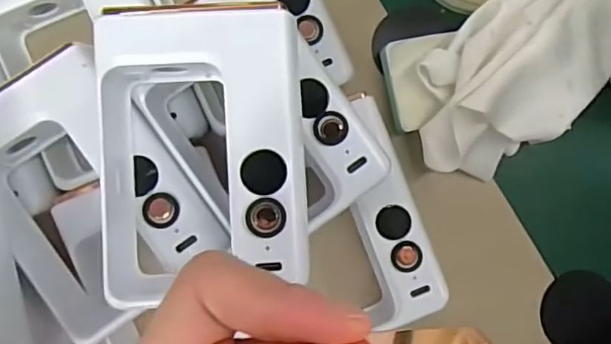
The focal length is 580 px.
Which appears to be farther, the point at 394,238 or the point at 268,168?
the point at 394,238

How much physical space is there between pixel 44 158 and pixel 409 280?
156 mm

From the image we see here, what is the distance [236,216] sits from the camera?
186mm

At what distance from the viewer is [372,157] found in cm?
21.3

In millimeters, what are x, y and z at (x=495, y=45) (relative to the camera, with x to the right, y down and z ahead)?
(76, -50, 225)

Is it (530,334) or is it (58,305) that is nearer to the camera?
(58,305)

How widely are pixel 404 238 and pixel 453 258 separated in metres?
0.04

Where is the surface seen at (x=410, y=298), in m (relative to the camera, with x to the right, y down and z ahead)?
(0.043, 0.051, 0.239)

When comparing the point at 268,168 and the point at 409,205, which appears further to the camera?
the point at 409,205

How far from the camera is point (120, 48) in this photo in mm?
183

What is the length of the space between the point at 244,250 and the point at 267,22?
7.3 cm

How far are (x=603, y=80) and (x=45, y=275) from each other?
23.8 cm

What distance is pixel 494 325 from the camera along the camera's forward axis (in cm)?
26.0

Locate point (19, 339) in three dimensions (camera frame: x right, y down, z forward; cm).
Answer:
(-9.2, 5.4, 19.8)

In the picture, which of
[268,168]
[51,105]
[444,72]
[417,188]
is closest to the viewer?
[268,168]

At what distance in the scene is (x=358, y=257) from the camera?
25.8 cm

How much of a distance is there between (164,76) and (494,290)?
16.9cm

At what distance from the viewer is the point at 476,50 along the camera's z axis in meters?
0.23

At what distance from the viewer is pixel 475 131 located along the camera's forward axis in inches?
9.20

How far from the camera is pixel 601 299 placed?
0.27 metres

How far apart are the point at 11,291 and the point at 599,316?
24.4 cm

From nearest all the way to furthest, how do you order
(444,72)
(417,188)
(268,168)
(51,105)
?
1. (268,168)
2. (51,105)
3. (444,72)
4. (417,188)

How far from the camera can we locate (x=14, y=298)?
20.1 cm
